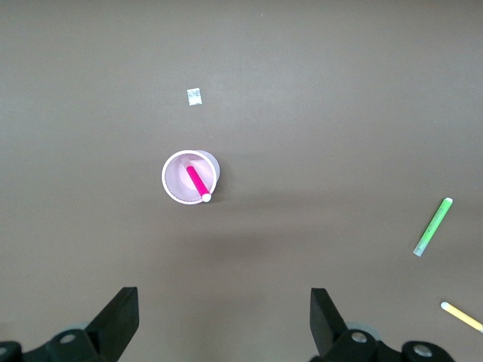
What planar move lines the claw up with the pink marker at <197, 180>, no forward motion? I need it in inches.
2.7 to the left and 1.5 up
Give me the depth of the pink marker at <197, 180>. I need it in inches.
19.7
